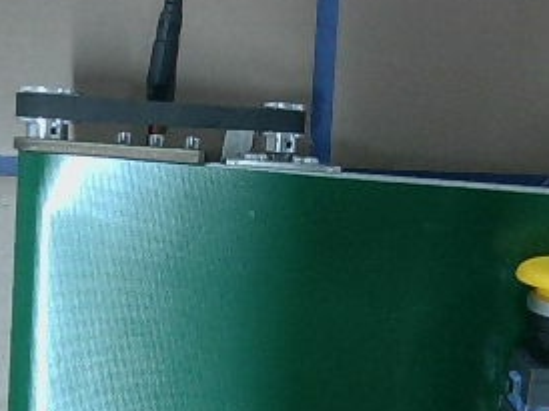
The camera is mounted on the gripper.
(1) How far are the point at (465, 293) and the point at (487, 57) from each other, in mm? Roughly is fine. Leave out the unit.
Solution: 122
(2) closer to camera: the point at (1, 227) or the point at (63, 311)?
Solution: point at (63, 311)
(3) How far back from the lens is the point at (465, 293), in mm? Roughly is fine. Leave out the unit.
Solution: 387
(4) Along the viewing direction, how far away is the point at (265, 181), in mm? Roughly is fine. Leave out the unit.
Solution: 379
(5) For the point at (517, 361) and the point at (487, 57), which is farther from the camera?
Solution: point at (487, 57)
